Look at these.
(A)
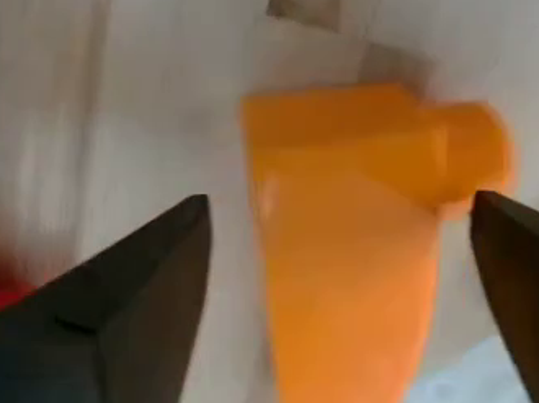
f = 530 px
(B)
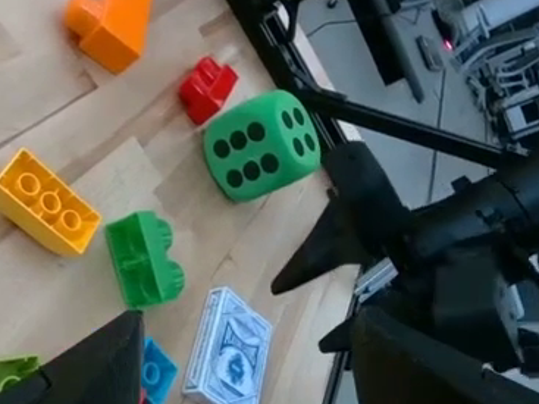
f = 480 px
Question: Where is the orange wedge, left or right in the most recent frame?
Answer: left

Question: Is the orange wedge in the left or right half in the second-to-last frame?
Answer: right

